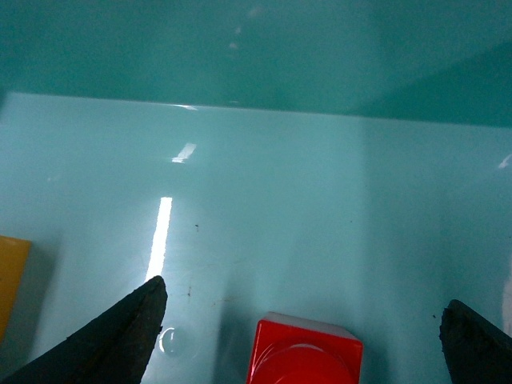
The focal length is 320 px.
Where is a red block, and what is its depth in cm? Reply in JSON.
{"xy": [304, 352], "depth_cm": 8.0}
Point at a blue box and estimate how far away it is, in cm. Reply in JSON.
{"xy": [280, 183], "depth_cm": 13.3}
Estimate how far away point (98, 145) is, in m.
0.144
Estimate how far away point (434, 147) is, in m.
0.131
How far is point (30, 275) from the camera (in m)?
0.135
